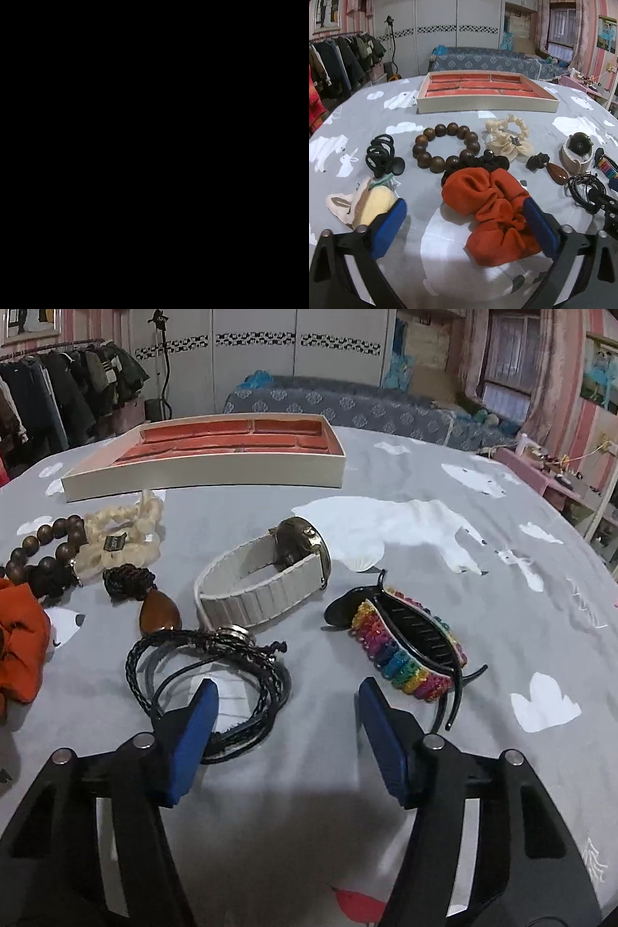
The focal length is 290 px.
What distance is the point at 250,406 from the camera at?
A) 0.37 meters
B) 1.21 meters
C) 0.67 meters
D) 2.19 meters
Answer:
B) 1.21 meters
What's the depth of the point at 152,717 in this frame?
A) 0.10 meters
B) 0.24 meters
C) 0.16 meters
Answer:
A) 0.10 meters
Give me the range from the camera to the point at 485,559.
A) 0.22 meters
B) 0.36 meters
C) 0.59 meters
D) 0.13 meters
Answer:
A) 0.22 meters
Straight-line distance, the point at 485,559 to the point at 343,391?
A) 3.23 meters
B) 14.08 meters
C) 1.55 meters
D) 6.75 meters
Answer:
A) 3.23 meters
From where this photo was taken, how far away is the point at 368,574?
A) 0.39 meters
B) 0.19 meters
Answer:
B) 0.19 meters
